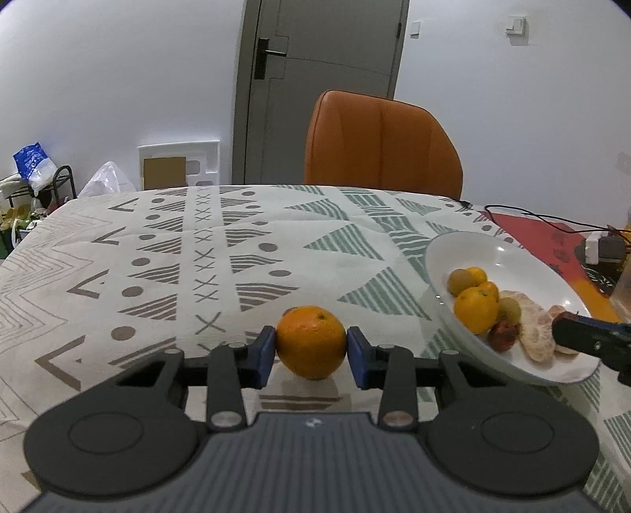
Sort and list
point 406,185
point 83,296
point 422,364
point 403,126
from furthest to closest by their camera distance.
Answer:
point 406,185 → point 403,126 → point 83,296 → point 422,364

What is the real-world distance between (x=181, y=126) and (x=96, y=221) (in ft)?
4.258

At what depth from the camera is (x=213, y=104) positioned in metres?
1.300

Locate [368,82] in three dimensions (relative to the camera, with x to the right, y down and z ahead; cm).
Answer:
(31.6, -102.4, 141.2)

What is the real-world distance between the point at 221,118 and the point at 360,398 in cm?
154.7

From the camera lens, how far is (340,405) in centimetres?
16.1

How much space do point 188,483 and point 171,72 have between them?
5.403ft

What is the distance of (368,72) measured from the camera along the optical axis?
4.509 feet

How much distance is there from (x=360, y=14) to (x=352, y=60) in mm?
302

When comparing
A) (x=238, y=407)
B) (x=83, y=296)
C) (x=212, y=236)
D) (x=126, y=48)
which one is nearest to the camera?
(x=238, y=407)

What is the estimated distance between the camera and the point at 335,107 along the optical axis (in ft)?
1.985

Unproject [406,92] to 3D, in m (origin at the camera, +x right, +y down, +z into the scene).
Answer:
(0.518, -0.947, 1.370)

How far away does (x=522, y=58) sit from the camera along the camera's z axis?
2.079 ft

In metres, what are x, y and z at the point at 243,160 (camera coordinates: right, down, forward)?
(-0.385, -0.568, 1.513)

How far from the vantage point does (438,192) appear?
2.463 ft

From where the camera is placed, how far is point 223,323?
19.2cm

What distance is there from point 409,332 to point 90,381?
22.9cm

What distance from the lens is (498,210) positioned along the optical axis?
1.798ft

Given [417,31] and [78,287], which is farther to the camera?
[417,31]

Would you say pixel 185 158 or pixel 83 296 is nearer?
pixel 83 296

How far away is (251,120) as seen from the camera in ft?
4.602

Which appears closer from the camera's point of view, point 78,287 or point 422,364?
point 422,364

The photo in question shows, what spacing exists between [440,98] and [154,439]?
1492 millimetres
